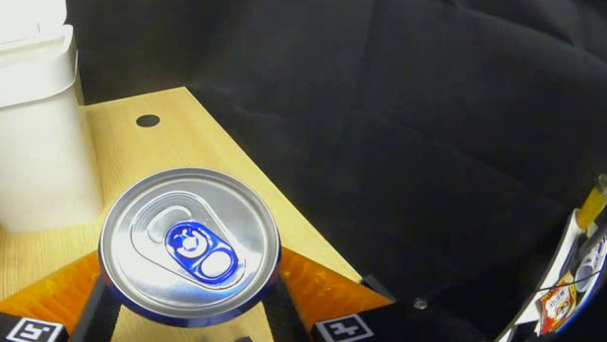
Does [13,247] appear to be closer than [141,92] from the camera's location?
Yes

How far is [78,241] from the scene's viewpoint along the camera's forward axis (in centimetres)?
35.3

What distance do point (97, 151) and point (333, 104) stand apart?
51.4cm

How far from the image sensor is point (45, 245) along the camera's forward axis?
326 mm

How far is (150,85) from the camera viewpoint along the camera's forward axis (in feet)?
2.25

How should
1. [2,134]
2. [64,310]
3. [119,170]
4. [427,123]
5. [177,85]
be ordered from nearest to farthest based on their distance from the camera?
[64,310]
[2,134]
[119,170]
[427,123]
[177,85]

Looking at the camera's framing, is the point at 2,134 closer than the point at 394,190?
Yes

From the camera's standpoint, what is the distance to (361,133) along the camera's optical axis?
0.71 metres

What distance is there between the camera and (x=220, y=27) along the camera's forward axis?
0.65 metres

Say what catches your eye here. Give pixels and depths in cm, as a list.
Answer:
- pop can (188, 242): 10.5 cm
- bin (21, 156): 24.7 cm

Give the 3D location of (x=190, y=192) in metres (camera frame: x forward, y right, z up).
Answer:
(0.113, -0.042, -0.010)

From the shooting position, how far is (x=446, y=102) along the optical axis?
559 millimetres

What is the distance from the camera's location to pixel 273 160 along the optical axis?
0.88 meters

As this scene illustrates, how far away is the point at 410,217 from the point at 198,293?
0.72m

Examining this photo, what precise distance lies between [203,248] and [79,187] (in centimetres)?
33.1

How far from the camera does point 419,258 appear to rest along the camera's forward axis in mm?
795

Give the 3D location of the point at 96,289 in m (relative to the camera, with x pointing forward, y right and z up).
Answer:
(0.094, -0.071, -0.056)

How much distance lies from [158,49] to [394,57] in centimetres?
52.2
